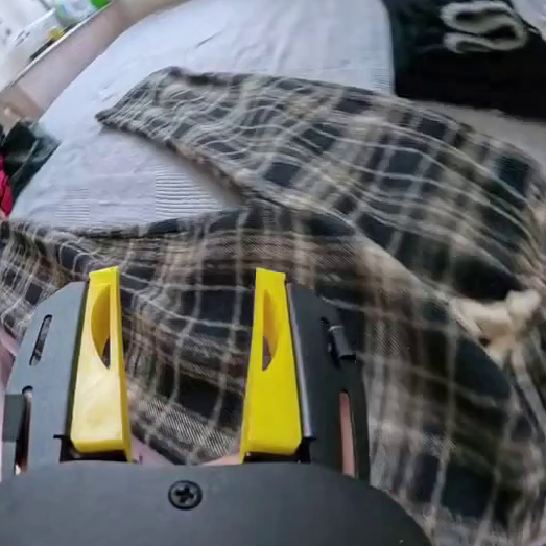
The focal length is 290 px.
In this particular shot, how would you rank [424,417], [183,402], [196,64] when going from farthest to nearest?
[196,64]
[183,402]
[424,417]

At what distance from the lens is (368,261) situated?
252 mm

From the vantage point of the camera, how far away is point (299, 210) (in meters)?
0.296

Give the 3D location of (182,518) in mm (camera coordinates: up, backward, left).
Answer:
(-44, -40, 13)

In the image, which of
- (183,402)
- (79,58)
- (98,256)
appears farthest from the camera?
(79,58)

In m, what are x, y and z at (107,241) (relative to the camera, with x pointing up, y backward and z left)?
(0.049, -0.394, 0.250)

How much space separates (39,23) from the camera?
1.064 meters

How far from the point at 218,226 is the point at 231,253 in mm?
34

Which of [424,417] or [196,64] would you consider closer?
[424,417]

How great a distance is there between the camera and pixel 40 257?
1.435 feet

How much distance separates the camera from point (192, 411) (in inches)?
10.11

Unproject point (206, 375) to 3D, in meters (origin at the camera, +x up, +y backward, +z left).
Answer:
(-0.100, -0.271, 0.062)

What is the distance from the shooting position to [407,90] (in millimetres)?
379

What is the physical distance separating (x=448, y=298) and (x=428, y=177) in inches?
4.85

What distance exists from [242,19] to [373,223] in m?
1.003

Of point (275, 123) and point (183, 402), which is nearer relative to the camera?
point (183, 402)

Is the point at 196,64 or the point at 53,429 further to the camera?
the point at 196,64

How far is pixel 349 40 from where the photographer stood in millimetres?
538

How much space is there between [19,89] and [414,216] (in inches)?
77.24

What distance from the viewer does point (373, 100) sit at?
383 mm

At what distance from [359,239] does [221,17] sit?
1196mm

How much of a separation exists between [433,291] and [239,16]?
3.781 feet

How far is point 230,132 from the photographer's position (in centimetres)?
44.7
